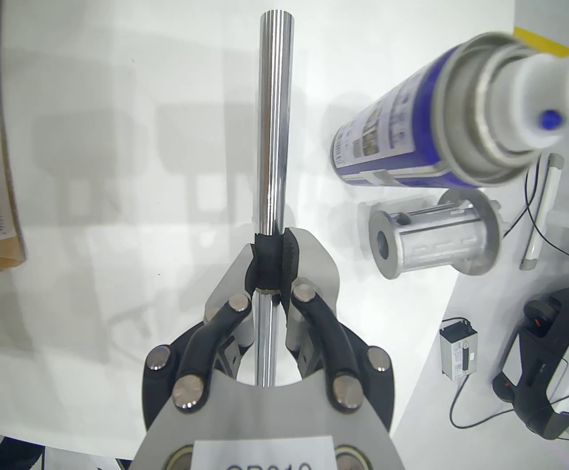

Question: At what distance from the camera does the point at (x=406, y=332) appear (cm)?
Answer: I'd say 19.7 centimeters.

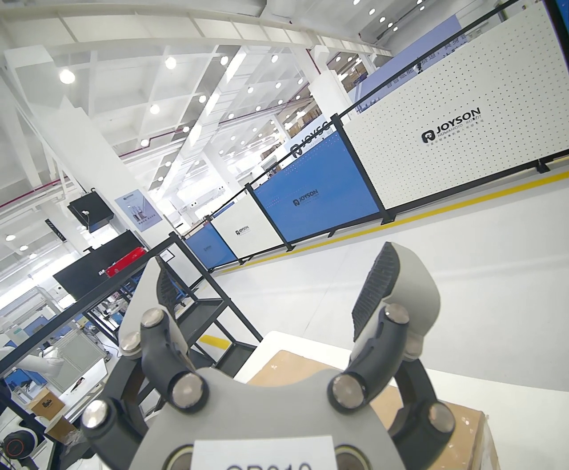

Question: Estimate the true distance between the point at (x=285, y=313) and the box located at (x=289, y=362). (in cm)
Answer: Approximately 150.6 centimeters.

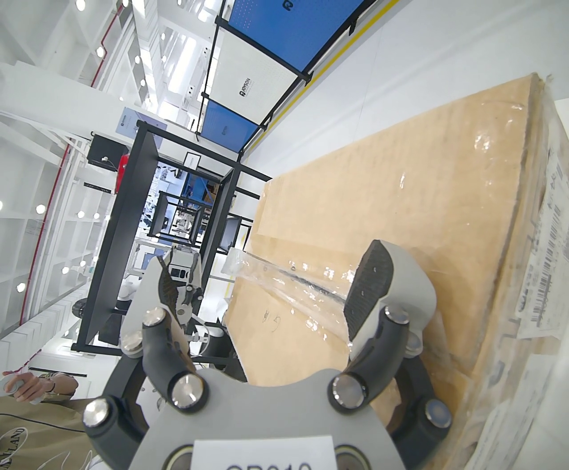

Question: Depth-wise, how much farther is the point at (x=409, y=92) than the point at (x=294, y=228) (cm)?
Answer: By about 84.6 centimeters.

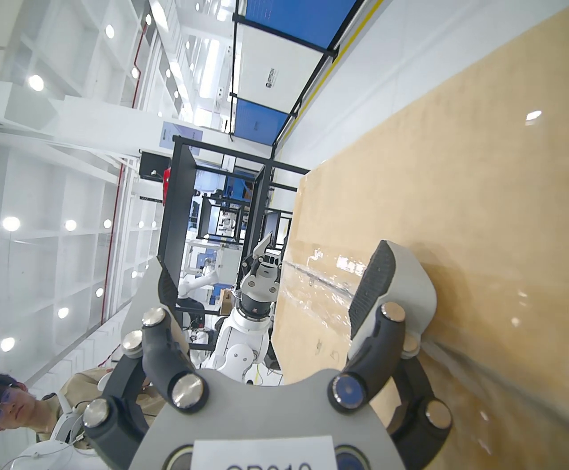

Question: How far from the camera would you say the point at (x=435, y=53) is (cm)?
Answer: The point at (x=435, y=53) sits about 96.7 centimeters away.

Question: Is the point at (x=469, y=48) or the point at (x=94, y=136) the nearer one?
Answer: The point at (x=469, y=48) is the nearer one.

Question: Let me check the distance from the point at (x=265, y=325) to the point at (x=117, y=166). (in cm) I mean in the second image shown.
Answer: ~362.0 centimeters

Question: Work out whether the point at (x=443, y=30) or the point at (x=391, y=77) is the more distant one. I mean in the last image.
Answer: The point at (x=391, y=77) is further.

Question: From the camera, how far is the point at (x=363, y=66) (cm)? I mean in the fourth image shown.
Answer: Maybe 159.0 centimeters.

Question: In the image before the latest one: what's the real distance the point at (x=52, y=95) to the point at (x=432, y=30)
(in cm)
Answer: Estimated: 462.2 centimeters.

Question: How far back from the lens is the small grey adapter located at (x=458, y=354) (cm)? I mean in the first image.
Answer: Depth: 84.1 centimeters.

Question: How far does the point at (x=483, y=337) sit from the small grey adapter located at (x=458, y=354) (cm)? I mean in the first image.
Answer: Approximately 19.2 centimeters.

